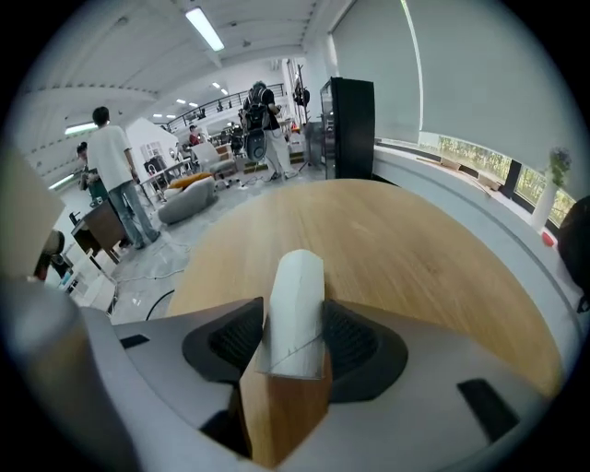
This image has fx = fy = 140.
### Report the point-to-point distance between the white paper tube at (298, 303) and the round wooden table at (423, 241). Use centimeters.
19.7 cm

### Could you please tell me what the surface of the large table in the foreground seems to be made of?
It seems to be made of light brown wood.

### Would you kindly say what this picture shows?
A gripper holds a white object over a wooden table, with people standing in a bright workspace behind it.

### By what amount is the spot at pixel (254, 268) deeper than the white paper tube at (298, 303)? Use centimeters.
7.6 cm

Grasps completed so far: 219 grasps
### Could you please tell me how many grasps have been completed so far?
So far, 219 grasps have been completed.

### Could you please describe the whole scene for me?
This is a wide-angle view of a bright indoor workspace, with a gripper's dark-padded fingers holding a pale object above a rounded wooden table. Several people, some chairs and a tall black cabinet-like object are in the background. On the right, large pale blinds hang above a ledge with a vase of greenery on it.

